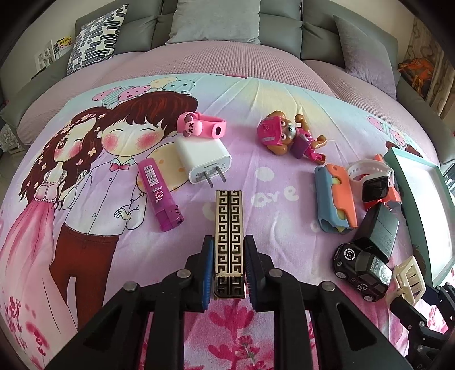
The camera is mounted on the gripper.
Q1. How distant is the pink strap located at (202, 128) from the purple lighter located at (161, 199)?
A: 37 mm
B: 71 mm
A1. B

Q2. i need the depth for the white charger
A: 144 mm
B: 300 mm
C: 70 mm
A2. A

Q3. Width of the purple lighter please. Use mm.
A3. 19 mm

